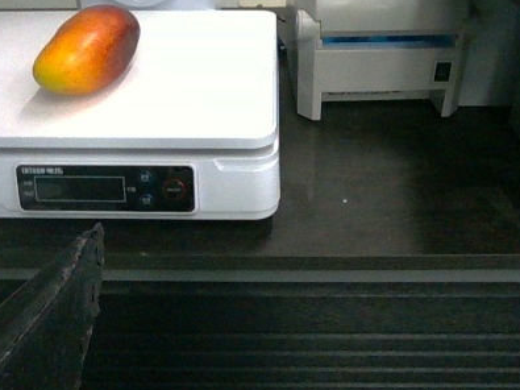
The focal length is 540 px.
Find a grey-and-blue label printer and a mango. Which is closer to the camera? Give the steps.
Grey-and-blue label printer: at (377, 21), depth ≈ 51.4 cm
Mango: at (88, 49), depth ≈ 40.9 cm
Compare the depths: 40.9 < 51.4
Answer: mango
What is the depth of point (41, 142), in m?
0.380
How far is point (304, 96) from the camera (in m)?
0.572
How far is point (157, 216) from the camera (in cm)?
39.8
